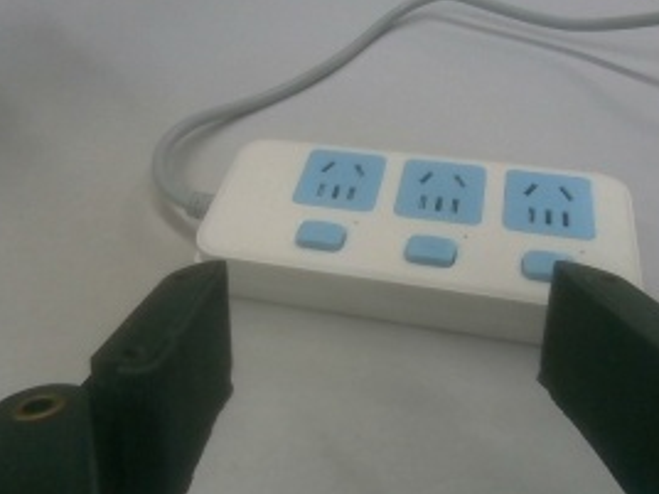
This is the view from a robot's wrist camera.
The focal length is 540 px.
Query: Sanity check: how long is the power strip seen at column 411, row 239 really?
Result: 16.4 cm
